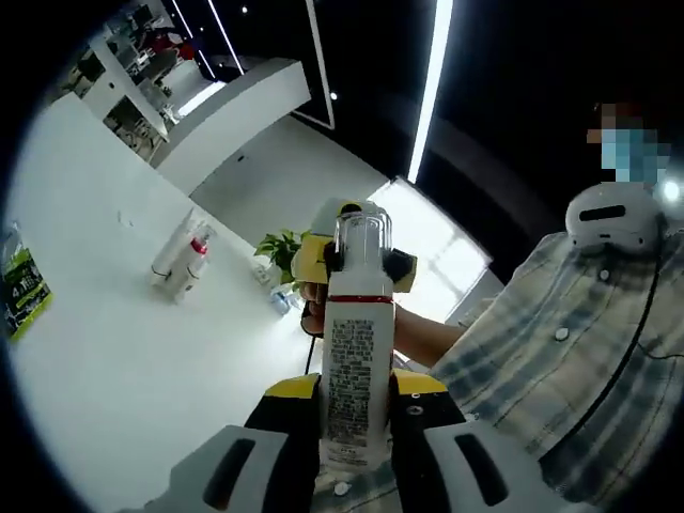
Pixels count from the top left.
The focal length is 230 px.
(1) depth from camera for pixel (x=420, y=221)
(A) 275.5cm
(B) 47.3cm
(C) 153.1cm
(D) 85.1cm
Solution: A
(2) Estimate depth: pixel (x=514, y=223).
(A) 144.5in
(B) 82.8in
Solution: B
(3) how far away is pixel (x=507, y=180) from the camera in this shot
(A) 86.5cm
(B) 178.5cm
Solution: B
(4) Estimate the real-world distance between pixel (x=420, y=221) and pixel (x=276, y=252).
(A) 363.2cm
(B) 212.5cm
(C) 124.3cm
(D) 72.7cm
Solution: B
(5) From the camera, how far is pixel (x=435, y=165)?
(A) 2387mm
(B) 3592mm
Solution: A
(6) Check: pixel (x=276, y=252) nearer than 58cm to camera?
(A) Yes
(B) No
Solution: B
